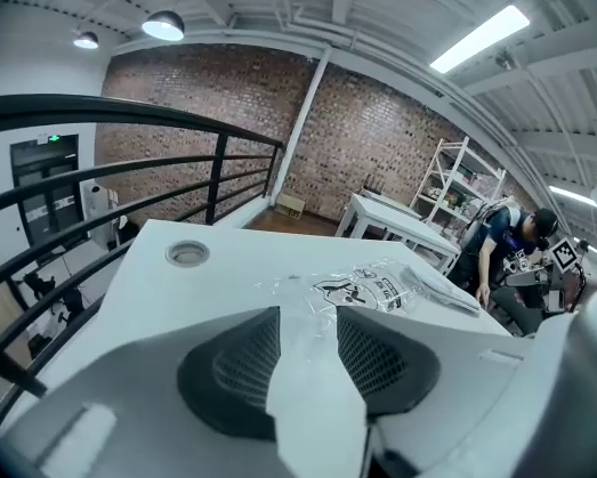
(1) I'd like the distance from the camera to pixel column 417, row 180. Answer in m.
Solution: 2.367 m
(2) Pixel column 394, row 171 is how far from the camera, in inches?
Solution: 93.3 in
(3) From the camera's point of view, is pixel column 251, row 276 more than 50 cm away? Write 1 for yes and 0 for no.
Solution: 0
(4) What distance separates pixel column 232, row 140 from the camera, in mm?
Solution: 2472 mm
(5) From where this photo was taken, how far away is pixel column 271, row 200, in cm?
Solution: 264.8 cm
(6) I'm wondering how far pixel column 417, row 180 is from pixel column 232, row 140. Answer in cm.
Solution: 310.9 cm
